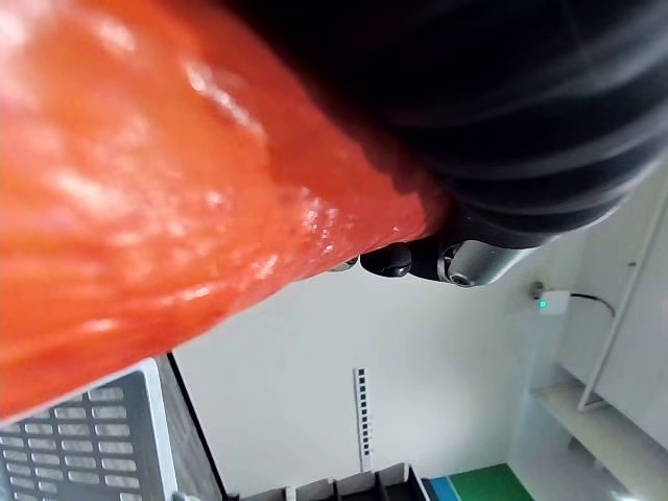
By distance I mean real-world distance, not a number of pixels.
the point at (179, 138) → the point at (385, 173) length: 1.8 in
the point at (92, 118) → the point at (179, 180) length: 0.7 in
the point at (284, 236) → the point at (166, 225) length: 1.2 in
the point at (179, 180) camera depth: 2.9 in
